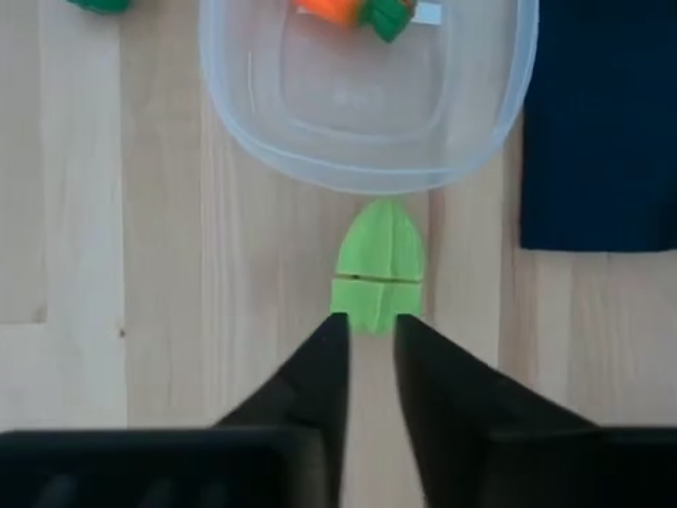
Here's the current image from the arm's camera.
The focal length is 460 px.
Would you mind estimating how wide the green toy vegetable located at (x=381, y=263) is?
0.049 metres

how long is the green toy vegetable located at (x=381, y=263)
0.073 metres

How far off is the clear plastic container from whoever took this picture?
0.274 metres

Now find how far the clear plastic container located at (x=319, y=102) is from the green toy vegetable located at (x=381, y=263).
0.106 metres

